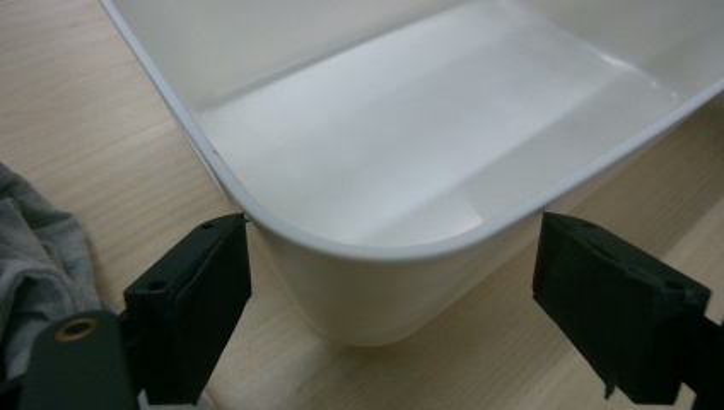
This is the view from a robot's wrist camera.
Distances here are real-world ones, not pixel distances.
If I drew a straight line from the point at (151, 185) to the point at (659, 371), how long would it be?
approximately 20.8 centimetres
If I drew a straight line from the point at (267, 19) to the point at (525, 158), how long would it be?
approximately 16.9 centimetres
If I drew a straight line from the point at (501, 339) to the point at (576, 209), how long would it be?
approximately 8.1 centimetres
